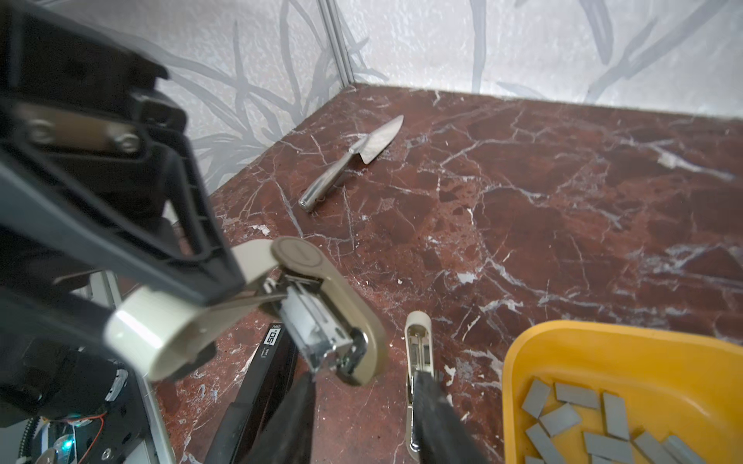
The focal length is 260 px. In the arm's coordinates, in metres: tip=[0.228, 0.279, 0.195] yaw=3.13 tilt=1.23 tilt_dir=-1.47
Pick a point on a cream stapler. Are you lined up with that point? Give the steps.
Cream stapler: at (333, 281)
Spot straight below the gripper: (420, 445)
Gap right in the picture ≈ -0.010 m
Gap up in the picture ≈ 0.038 m
Picture right, in the arm's axes = (cos(yaw), sin(yaw)) = (cos(3.13), sin(3.13)) = (-1.000, 0.012)
Picture up, in the arm's axes = (-sin(yaw), cos(yaw)) = (-0.012, -1.000)
Move = gap right * picture right + gap up * picture up = -0.010 * (-1.000, 0.012) + 0.038 * (-0.012, -1.000) = (0.010, -0.038) m
New position = tip + move = (0.228, 0.279) + (0.010, -0.038) = (0.238, 0.241) m
Distance to move = sqrt(0.010^2 + (-0.038)^2) = 0.039 m
Lined up (within 0.02 m)? 0.039 >= 0.02, so no
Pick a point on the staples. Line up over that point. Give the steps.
Staples: at (557, 419)
Spot straight below the gripper: (420, 445)
Gap right in the picture ≈ 0.111 m
Gap up in the picture ≈ 0.011 m
Picture right, in the arm's axes = (cos(yaw), sin(yaw)) = (cos(3.13), sin(3.13)) = (-1.000, 0.012)
Picture up, in the arm's axes = (-sin(yaw), cos(yaw)) = (-0.012, -1.000)
Move = gap right * picture right + gap up * picture up = 0.111 * (-1.000, 0.012) + 0.011 * (-0.012, -1.000) = (-0.111, -0.010) m
New position = tip + move = (0.228, 0.279) + (-0.111, -0.010) = (0.117, 0.269) m
Distance to move = sqrt((-0.111)^2 + (-0.010)^2) = 0.111 m
Lined up already (within 0.02 m)? 0.111 >= 0.02, so no
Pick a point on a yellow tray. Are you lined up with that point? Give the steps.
Yellow tray: at (522, 345)
Spot straight below the gripper: (420, 445)
Gap right in the picture ≈ 0.089 m
Gap up in the picture ≈ 0.047 m
Picture right, in the arm's axes = (cos(yaw), sin(yaw)) = (cos(3.13), sin(3.13)) = (-1.000, 0.012)
Picture up, in the arm's axes = (-sin(yaw), cos(yaw)) = (-0.012, -1.000)
Move = gap right * picture right + gap up * picture up = 0.089 * (-1.000, 0.012) + 0.047 * (-0.012, -1.000) = (-0.090, -0.046) m
New position = tip + move = (0.228, 0.279) + (-0.090, -0.046) = (0.138, 0.233) m
Distance to move = sqrt((-0.090)^2 + (-0.046)^2) = 0.101 m
Lined up (within 0.02 m)? 0.101 >= 0.02, so no
